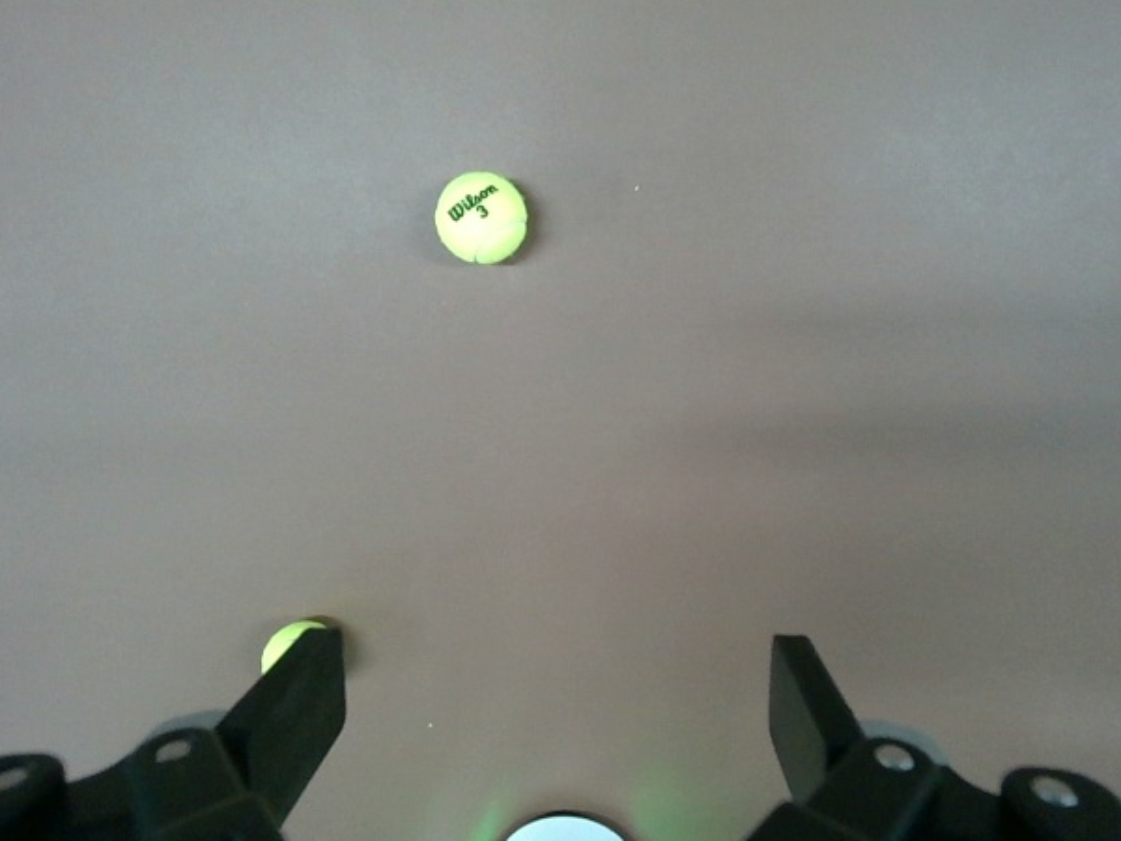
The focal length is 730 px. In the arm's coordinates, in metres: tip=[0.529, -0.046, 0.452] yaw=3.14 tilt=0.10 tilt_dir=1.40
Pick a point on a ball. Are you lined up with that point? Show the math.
Ball: at (479, 210)
Going straight down, the gripper lands at: (600, 374)
Offset right in the image ≈ -0.084 m
Offset up in the image ≈ 0.133 m
Image right, in the arm's axes = (cos(yaw), sin(yaw)) = (cos(3.14), sin(3.14)) = (-1.000, 0.002)
Image up, in the arm's axes = (-sin(yaw), cos(yaw)) = (-0.002, -1.000)
Move = offset right × image right + offset up × image up = -0.084 × (-1.000, 0.002) + 0.133 × (-0.002, -1.000) = (0.084, -0.133) m
Goal = tip + move = (0.529, -0.046) + (0.084, -0.133) = (0.613, -0.179) m
Distance to move = √(0.084² + (-0.133)²) = 0.157 m
Lined up (within 0.02 m)? 0.157 ≥ 0.02, so no
